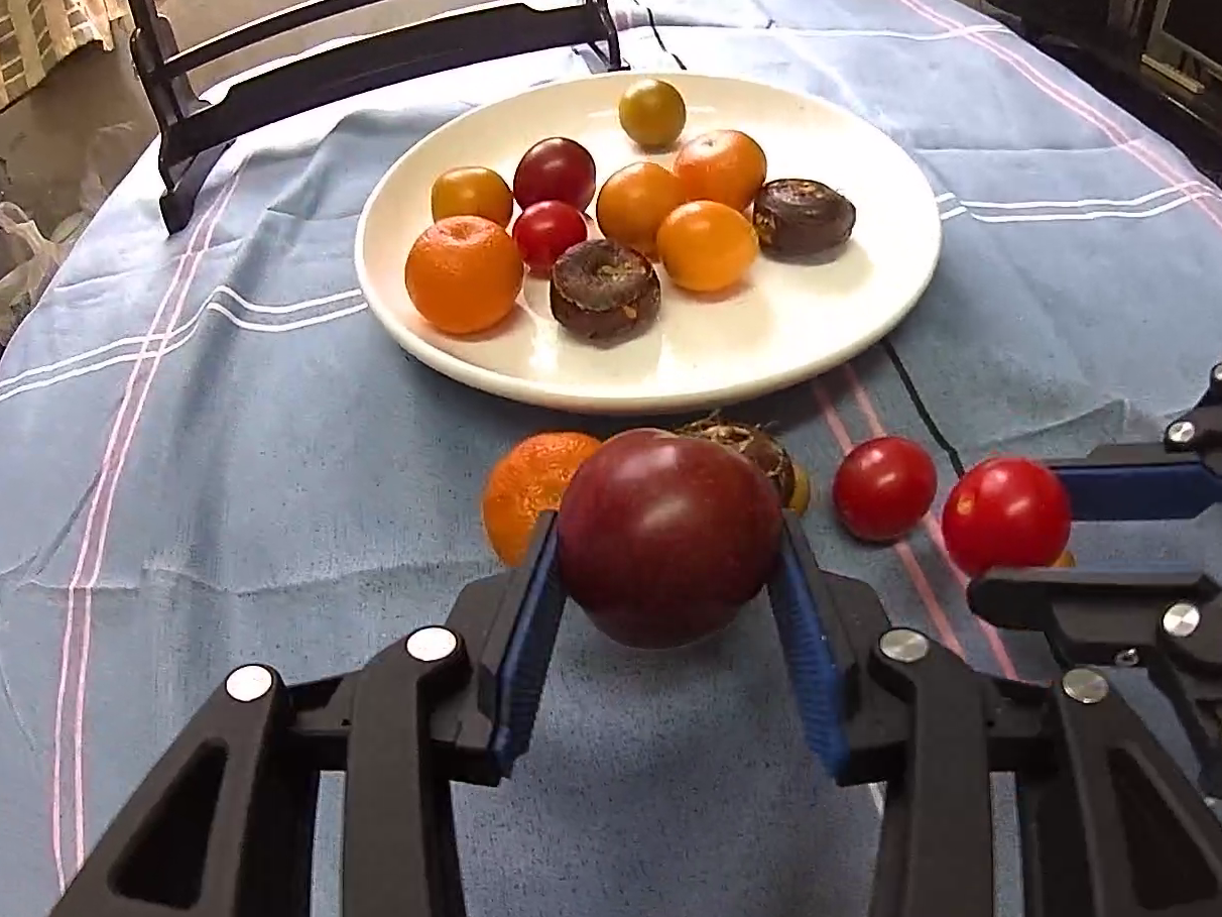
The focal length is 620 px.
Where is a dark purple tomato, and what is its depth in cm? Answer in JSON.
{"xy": [665, 535], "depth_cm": 9.4}
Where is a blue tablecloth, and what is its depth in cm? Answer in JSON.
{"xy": [202, 419], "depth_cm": 20.0}
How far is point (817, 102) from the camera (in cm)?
31.3
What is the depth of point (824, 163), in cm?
30.5
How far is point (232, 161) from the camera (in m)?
0.379
